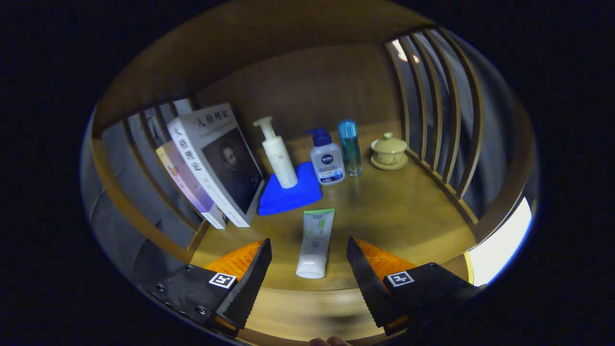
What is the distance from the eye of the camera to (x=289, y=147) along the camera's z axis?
16.66 inches

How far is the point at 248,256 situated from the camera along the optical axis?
0.104 meters

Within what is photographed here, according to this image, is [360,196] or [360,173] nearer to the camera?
[360,196]

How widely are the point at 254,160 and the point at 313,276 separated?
0.349 m

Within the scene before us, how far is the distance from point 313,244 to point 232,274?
0.161 m

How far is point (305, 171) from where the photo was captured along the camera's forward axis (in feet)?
1.364

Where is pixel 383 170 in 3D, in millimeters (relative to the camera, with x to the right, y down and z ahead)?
(178, -24, 360)

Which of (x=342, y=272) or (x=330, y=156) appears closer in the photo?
(x=342, y=272)

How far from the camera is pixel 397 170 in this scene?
34.8 centimetres

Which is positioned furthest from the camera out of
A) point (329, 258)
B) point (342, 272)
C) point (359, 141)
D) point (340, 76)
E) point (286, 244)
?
point (359, 141)

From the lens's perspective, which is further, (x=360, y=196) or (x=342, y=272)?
(x=360, y=196)

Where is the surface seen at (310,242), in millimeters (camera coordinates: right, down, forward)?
(-2, 111, 223)

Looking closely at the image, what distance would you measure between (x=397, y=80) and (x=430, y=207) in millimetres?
345

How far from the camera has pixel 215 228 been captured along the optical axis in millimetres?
320

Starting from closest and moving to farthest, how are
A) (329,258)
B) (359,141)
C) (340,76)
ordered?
(329,258), (340,76), (359,141)

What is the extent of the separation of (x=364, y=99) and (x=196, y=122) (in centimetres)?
37.5

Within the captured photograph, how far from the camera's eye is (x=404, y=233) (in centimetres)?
20.7

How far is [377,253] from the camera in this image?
4.10 inches

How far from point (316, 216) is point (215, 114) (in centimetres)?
31.8

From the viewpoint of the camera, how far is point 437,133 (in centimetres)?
21.7

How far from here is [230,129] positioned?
312mm

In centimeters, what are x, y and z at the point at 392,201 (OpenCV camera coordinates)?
(15.7, 4.9, 27.4)

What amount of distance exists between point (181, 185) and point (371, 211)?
378 mm
